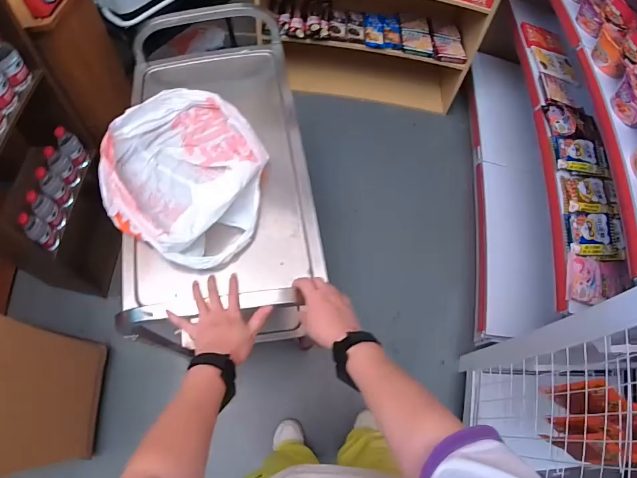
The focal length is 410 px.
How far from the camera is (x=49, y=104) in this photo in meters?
1.014

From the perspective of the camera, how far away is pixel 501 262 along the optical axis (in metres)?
1.453

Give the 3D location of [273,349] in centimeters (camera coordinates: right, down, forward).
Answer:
(-18.1, 44.9, 162.7)

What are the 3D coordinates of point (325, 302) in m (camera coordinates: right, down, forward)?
(0.010, 0.089, 0.575)

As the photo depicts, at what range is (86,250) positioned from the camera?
129.5cm

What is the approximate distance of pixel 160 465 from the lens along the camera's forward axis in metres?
0.308

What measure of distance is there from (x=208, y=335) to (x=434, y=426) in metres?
0.329

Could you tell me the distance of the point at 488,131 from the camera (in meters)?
1.750

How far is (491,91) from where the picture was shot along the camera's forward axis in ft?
5.785

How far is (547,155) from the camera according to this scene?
1.233 metres

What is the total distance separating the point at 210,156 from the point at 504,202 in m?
1.186

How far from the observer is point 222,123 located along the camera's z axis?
3.028 feet

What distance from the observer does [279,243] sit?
33.19 inches

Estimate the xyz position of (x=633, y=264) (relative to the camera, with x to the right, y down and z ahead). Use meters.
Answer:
(0.699, 0.046, 0.709)
